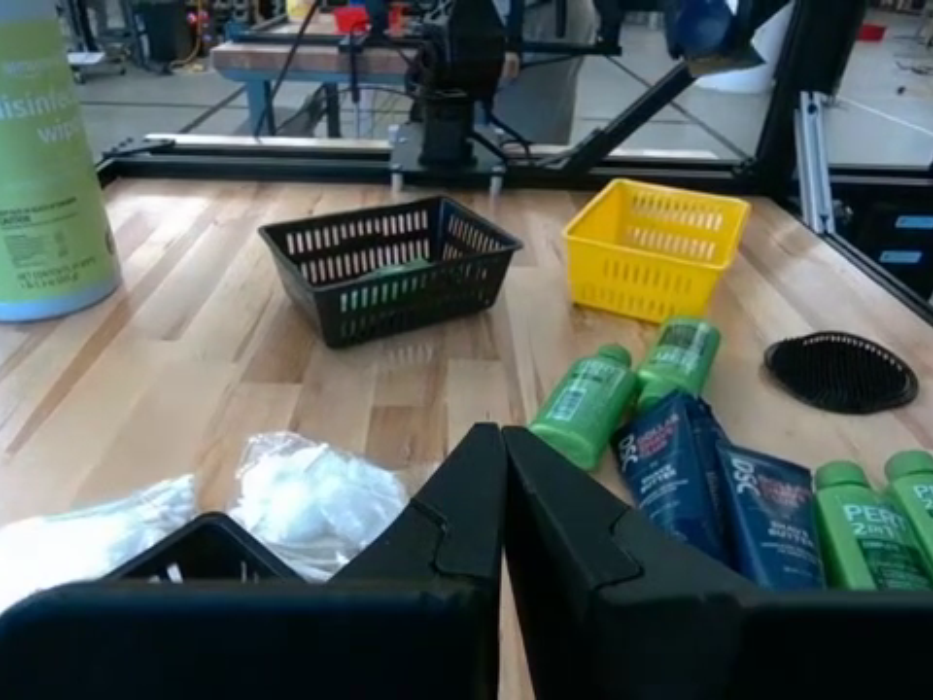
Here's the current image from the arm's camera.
### left or right: which way does the green bottle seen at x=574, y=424 go to reach the black disc?
Right

### Is the white packet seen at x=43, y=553 found to the left or right of the black basket seen at x=358, y=304 in this wrist-cam image?
Left

### In this photo, which way must the white packet travel vertically to reach the black disc: up or down?
Up

### Suppose the white packet doesn't move. Would the black disc have to travel farther from the camera or closer to the camera to reach it?
Closer

### which direction in depth does the white packet travel to get to the black basket seen at x=358, y=304: farther from the camera or closer to it?
Farther

### Which vertical direction in the frame gets the green bottle over to the black basket seen at x=358, y=304?
Up

